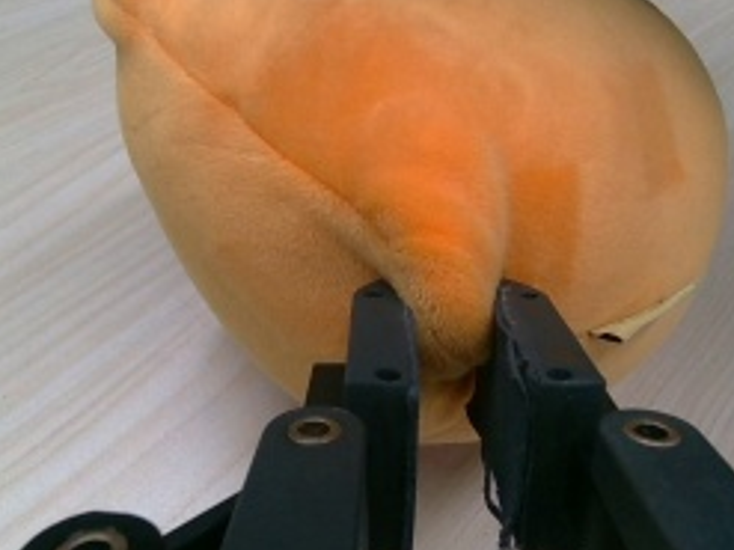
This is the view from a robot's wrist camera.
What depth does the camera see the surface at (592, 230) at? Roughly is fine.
4 in
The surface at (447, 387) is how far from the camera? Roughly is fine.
4 in
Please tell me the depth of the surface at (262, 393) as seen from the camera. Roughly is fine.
7 in
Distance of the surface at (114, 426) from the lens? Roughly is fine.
7 in
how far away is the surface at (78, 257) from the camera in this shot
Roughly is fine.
9 in
